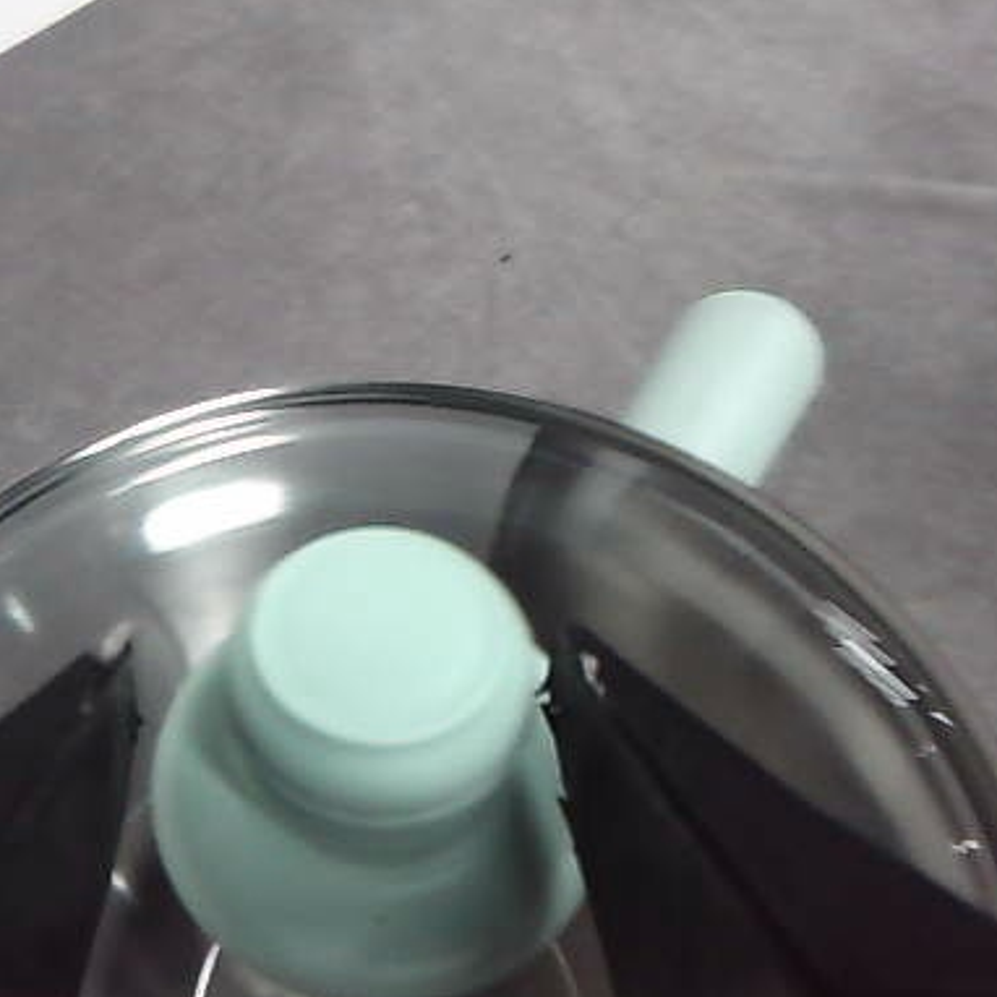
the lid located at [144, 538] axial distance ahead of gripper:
6.9 cm
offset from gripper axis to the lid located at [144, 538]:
left by 3.4 cm / down by 2.1 cm
